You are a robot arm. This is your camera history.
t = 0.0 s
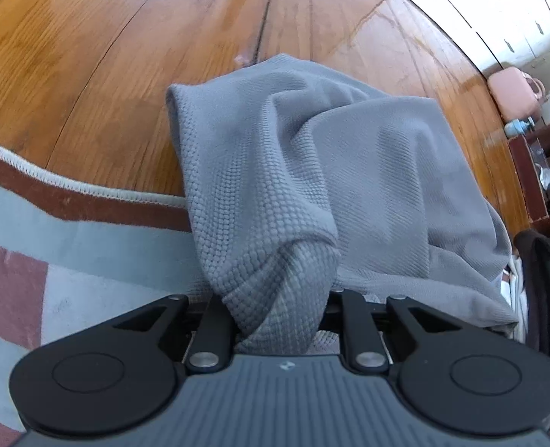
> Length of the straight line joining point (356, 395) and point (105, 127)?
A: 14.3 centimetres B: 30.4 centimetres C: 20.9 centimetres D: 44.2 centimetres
C
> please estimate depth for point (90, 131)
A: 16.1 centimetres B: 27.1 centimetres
A
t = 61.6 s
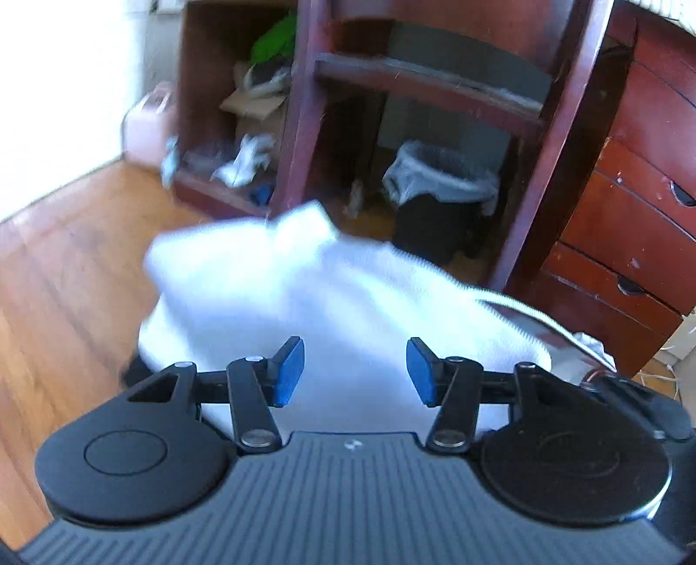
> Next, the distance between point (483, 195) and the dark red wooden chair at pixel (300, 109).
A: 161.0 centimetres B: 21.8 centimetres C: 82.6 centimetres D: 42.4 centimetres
D
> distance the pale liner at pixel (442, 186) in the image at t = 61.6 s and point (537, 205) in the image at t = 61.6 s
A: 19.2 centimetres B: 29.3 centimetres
B
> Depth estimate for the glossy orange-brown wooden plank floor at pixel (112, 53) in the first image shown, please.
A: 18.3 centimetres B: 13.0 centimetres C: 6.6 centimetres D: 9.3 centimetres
A
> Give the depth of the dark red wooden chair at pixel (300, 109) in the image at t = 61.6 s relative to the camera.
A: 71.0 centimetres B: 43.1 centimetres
B
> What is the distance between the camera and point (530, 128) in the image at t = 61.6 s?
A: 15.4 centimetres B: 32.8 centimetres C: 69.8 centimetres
B
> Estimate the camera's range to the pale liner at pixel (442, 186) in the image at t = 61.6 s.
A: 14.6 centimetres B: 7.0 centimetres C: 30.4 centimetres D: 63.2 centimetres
D
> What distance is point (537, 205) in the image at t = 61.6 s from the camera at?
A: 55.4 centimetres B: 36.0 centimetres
B
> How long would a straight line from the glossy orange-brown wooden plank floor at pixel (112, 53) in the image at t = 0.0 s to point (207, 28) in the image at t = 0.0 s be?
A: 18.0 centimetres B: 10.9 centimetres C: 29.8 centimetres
B
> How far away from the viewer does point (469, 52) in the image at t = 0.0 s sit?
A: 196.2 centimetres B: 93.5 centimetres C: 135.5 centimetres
B
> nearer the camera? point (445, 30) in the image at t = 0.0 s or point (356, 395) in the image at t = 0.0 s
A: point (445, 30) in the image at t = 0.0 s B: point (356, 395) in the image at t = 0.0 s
B
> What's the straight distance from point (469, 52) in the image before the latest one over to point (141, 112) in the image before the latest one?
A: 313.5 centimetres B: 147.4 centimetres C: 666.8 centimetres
B
